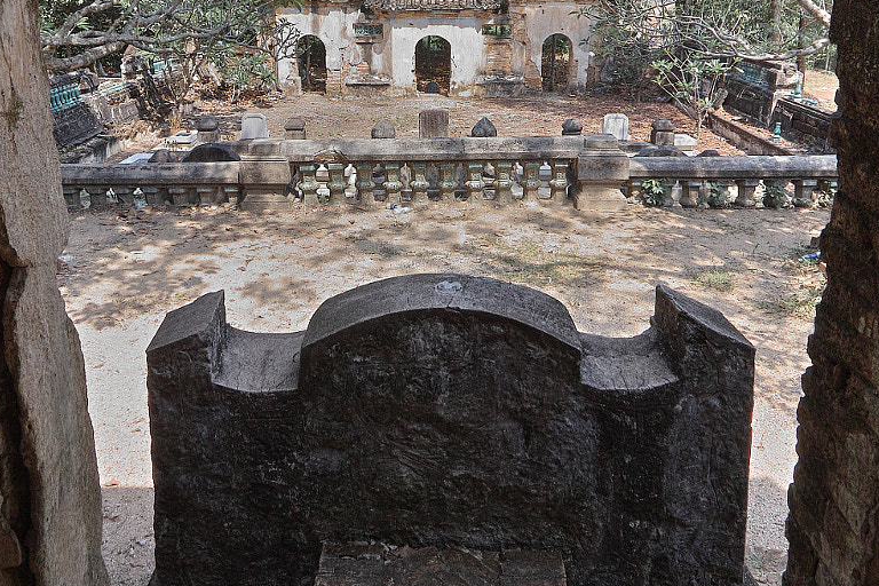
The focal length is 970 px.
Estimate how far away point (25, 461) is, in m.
1.762
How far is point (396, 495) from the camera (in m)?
2.998
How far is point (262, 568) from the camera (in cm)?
302.2
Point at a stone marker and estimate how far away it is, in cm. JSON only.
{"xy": [472, 427], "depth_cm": 296.0}
